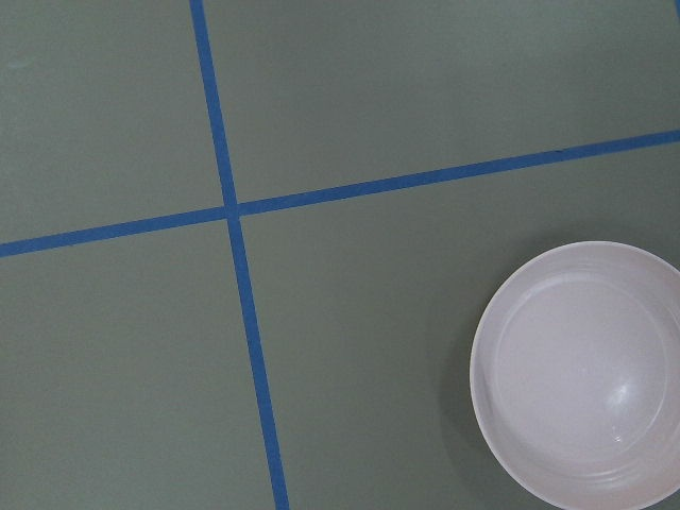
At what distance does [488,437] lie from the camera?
1.165 ft

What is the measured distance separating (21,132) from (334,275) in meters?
0.263

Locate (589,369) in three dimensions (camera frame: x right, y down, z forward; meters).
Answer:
(0.193, 0.087, 0.382)

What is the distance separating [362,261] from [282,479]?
0.572 ft

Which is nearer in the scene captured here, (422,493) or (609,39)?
(422,493)

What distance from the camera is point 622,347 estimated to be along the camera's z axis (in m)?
0.385

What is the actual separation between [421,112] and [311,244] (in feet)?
0.454

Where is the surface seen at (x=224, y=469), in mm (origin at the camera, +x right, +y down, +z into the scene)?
(-85, 157, 366)

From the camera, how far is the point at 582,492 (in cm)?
36.5

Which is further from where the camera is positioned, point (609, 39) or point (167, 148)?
point (609, 39)

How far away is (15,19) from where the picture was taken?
1.256 ft

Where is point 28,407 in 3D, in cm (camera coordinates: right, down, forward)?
(-22.9, 11.0, 36.0)

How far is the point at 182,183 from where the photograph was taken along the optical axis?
1.245ft

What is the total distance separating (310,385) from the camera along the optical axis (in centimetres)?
37.5

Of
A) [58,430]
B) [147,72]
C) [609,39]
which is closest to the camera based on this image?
[58,430]

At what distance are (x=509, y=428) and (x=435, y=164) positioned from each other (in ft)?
0.694

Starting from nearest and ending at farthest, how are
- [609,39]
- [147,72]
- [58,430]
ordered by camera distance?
1. [58,430]
2. [147,72]
3. [609,39]

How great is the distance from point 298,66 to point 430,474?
1.095 feet

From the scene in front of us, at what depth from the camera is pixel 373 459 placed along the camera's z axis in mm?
373

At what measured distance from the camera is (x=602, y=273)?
0.383 metres

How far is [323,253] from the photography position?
1.255 ft

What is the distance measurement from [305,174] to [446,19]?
6.85 inches
